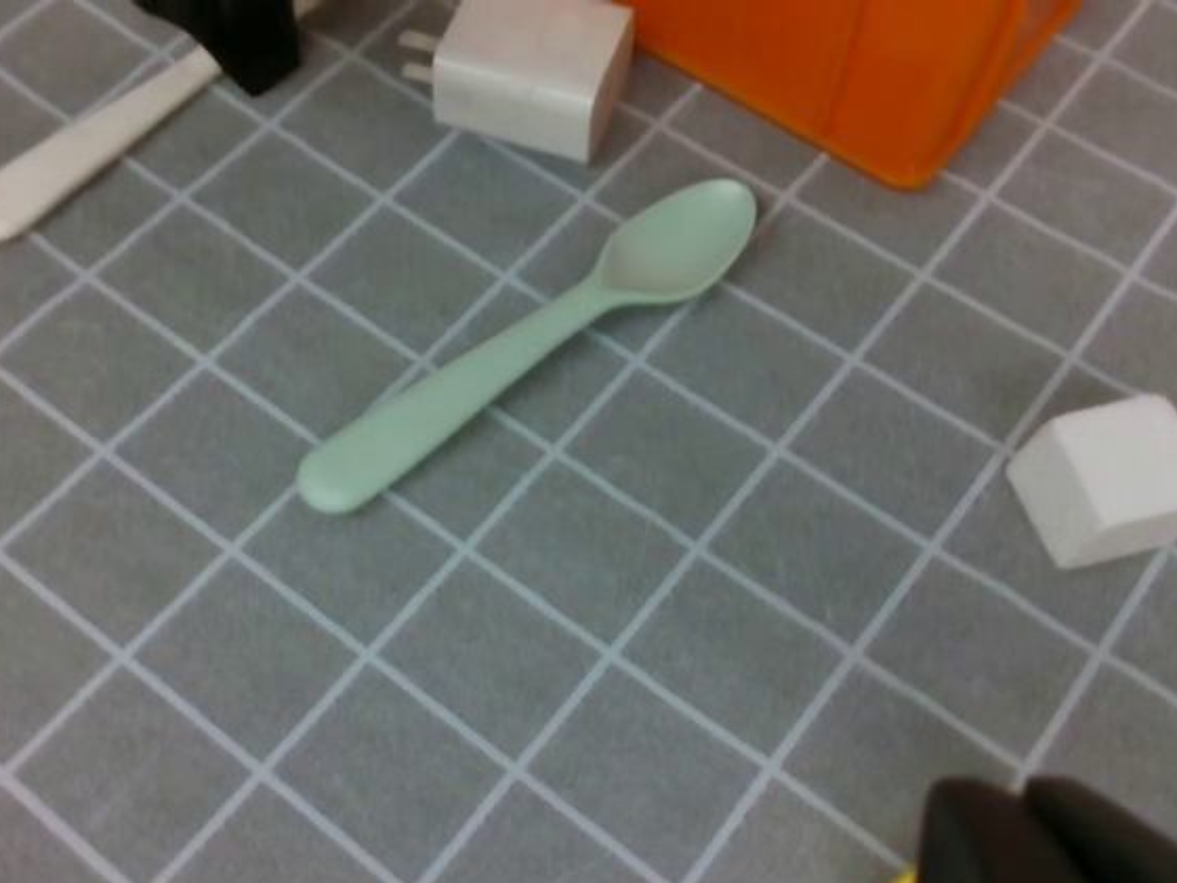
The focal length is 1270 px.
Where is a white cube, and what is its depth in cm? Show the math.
Pixel: (1108, 480)
Endpoints: (1084, 408), (1123, 556)
Size in pixels = sqrt((1123 - 1084)^2 + (556 - 408)^2) = 153 px
Actual size ≈ 4.1 cm
Distance = focal length * actual size / size in pixels = 1270 * 4.1 / 153 = 34.0 cm
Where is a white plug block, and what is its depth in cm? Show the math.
Pixel: (532, 70)
Endpoints: (427, 80), (625, 80)
Size in pixels = 625 - 427 = 198 px
Actual size ≈ 6.4 cm
Distance = focal length * actual size / size in pixels = 1270 * 6.4 / 198 = 41.1 cm
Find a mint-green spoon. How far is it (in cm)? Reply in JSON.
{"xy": [532, 350], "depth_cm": 36.4}
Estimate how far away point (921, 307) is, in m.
0.39
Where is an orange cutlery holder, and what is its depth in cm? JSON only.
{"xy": [871, 66], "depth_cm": 37.9}
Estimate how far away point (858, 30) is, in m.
0.37
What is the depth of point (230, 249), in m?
0.39
